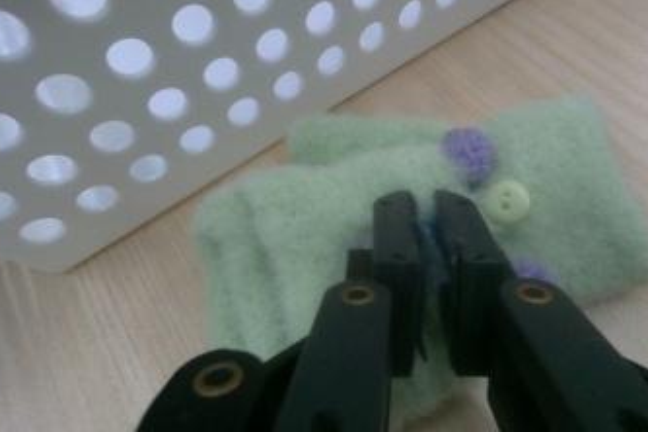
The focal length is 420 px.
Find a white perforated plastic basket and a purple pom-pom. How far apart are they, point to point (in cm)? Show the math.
White perforated plastic basket: pixel (150, 67), depth ≈ 9.4 cm
Purple pom-pom: pixel (468, 150), depth ≈ 9.8 cm
Difference in the image plane ≈ 7.4 cm
Depth difference = 9.8 − 9.4 = 0.4 cm
Straight-line distance = √(difference in the image plane² + depth difference²) = √(7.4² + 0.4²) = 7.4 cm
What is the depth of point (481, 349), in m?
0.075
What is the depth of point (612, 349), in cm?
5.7
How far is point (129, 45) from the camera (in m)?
0.088
